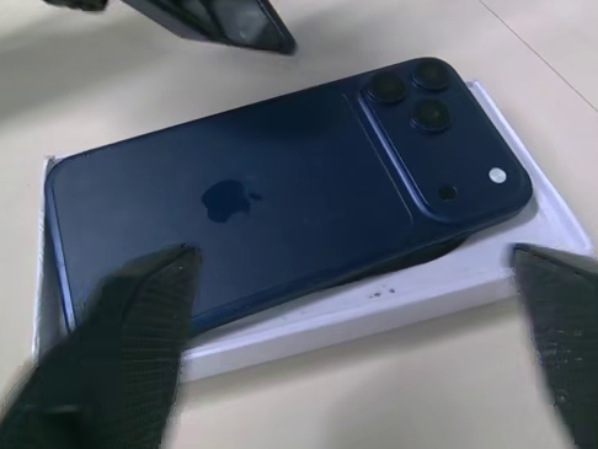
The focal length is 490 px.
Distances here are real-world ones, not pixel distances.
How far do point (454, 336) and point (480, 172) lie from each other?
0.061 meters

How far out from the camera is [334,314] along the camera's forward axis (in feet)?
0.519

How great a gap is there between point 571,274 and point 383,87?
0.429 ft

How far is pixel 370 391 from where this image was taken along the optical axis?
15.1cm

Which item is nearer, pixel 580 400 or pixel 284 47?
pixel 580 400

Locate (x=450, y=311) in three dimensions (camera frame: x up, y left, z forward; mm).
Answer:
(-30, -52, 164)

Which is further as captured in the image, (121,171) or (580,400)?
(121,171)

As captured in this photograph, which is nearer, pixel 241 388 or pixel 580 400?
pixel 580 400

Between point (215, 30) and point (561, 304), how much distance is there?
12.7 centimetres

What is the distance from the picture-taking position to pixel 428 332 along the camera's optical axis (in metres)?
0.161

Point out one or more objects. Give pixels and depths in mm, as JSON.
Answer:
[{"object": "phone", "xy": [282, 197], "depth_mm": 170}]

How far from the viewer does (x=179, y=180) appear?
172mm

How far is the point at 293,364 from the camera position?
15.7cm

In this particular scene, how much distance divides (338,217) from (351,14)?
6.22 inches

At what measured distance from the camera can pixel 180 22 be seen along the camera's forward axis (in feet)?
0.497

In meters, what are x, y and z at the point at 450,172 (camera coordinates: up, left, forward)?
(0.019, -0.056, 0.176)

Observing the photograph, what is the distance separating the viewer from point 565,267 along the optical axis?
3.17 inches

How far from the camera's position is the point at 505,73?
0.240m
